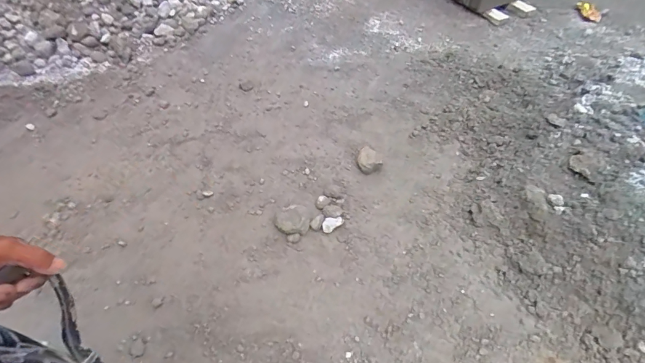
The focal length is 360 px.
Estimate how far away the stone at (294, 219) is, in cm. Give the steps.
Edge pixels: (273, 220), (310, 220)
True size ≈ 12.7 cm
Size in the image = 310 − 273 = 37 px
Distance = focal length × true size ÷ size in the image = 360 × 12.7 ÷ 37 = 123.6 cm
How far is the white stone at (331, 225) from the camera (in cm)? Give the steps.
Edge pixels: (322, 231), (341, 217)
True size ≈ 8.2 cm
Size in the image = √((341 − 322)² + (231 − 217)²) = 24 px
Distance = focal length × true size ÷ size in the image = 360 × 8.2 ÷ 24 = 123.0 cm
